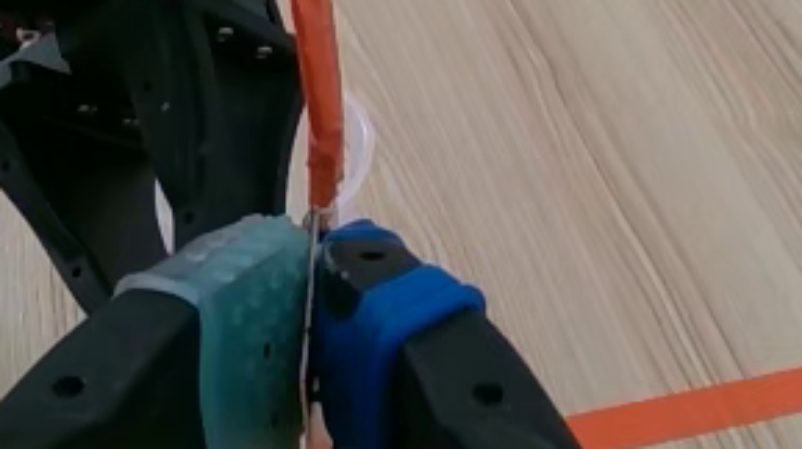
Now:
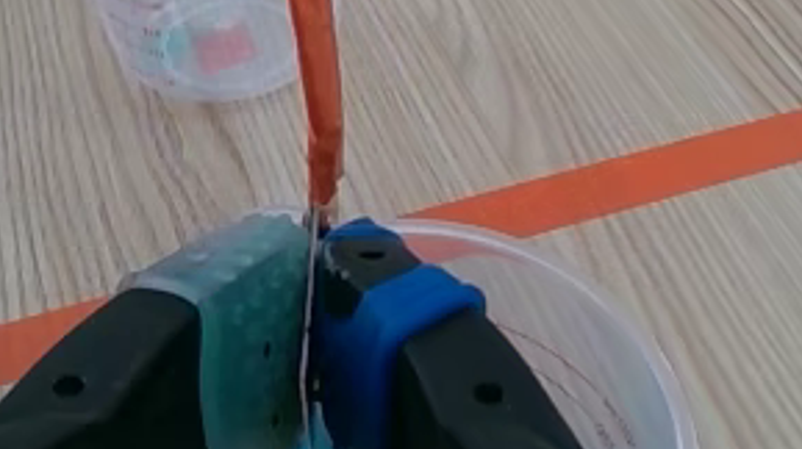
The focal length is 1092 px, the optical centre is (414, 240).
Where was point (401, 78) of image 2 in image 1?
hidden
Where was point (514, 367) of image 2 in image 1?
on the gripper
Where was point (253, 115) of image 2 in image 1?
hidden
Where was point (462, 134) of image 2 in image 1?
hidden
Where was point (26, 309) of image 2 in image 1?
out of view
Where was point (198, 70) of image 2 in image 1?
hidden
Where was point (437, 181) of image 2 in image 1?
hidden
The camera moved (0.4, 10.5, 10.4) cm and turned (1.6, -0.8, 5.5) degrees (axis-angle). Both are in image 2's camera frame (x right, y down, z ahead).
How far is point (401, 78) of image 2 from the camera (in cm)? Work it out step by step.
Same point in image 1: hidden, so can't triangulate
Estimated depth: about 35.5 cm
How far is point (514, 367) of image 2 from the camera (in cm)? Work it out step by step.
Same point in image 1: it moves with the camera, so can't triangulate
Estimated depth: about 9.4 cm
